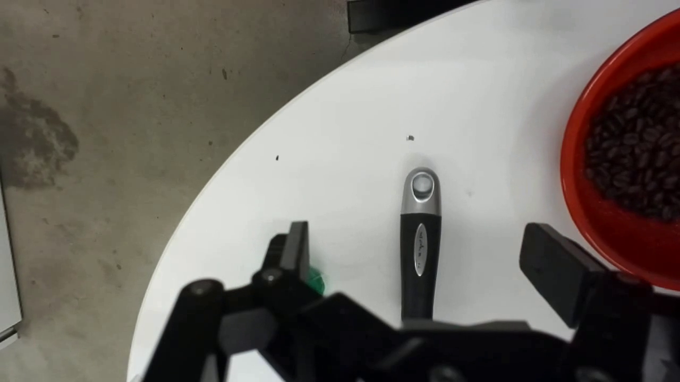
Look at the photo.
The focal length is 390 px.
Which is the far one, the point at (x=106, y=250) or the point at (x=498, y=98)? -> the point at (x=106, y=250)
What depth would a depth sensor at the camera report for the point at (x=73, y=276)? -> 132.1 cm
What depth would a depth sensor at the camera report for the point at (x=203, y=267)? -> 34.1 cm
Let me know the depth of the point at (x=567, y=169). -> 22.1 cm
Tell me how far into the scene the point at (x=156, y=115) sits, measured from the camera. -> 113.2 cm
